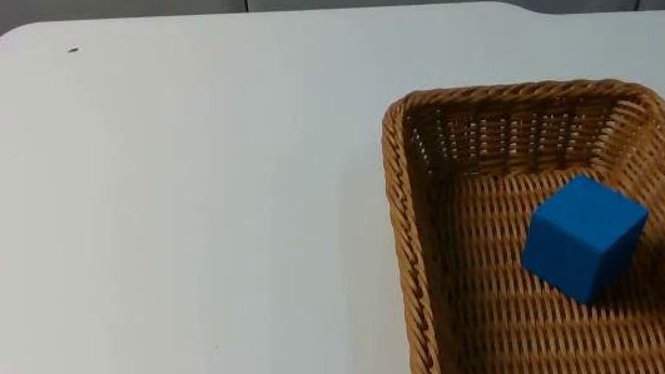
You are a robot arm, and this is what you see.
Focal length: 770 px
Width across the blue cube, please.
Answer: Approx. 0.07 m
Depth reading at the basket?
Answer: Approx. 0.45 m
